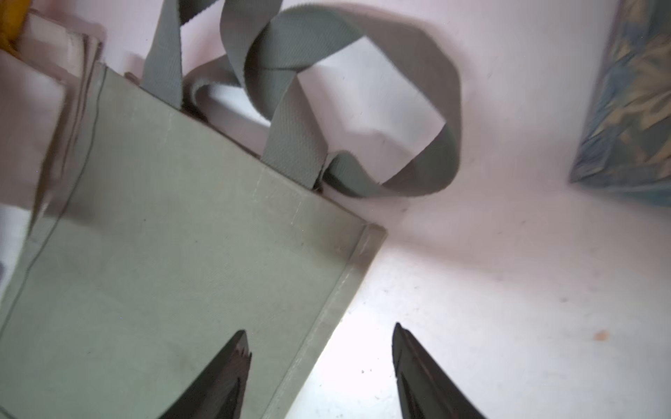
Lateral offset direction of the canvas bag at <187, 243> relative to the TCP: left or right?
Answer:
left
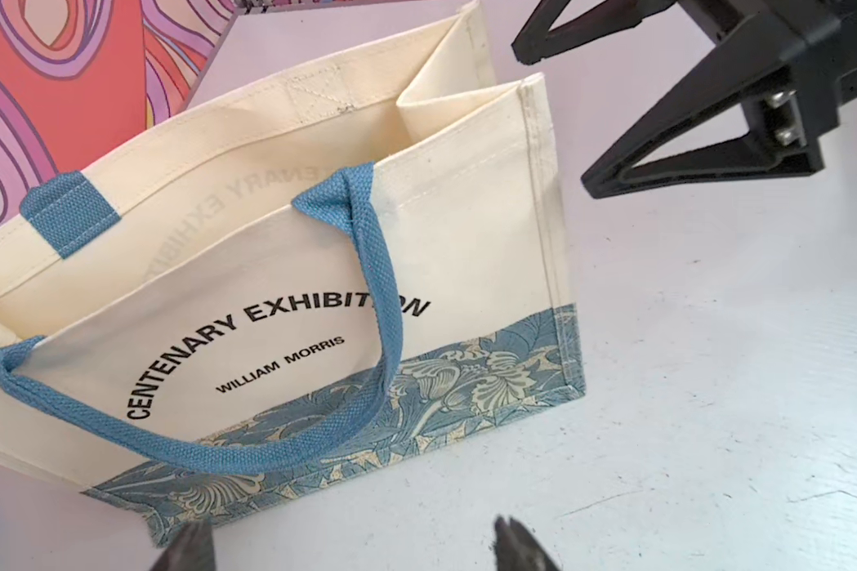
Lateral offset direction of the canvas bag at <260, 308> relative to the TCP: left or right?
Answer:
left
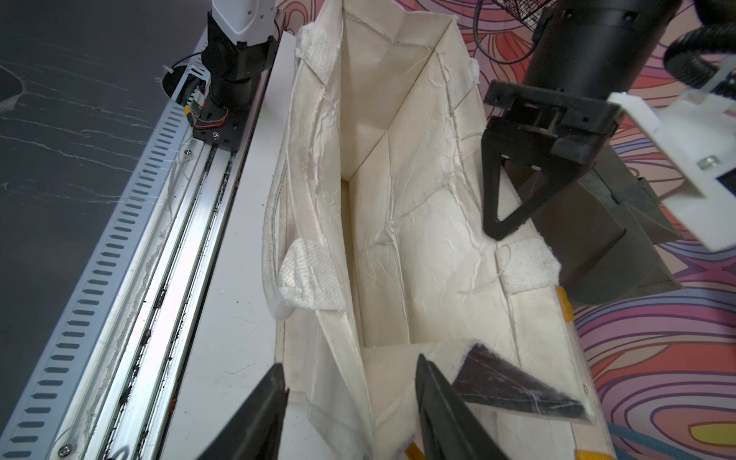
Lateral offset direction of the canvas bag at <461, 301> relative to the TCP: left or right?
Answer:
right
